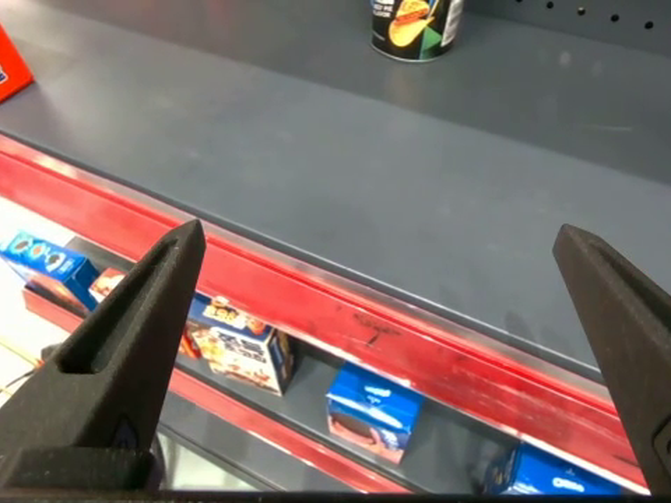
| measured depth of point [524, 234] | 280 millimetres |
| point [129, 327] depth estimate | 91 millimetres |
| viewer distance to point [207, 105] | 351 millimetres |
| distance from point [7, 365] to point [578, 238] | 1526 millimetres |
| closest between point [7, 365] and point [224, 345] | point [224, 345] |
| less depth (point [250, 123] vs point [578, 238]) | point [578, 238] |
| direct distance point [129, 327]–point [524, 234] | 247 millimetres |
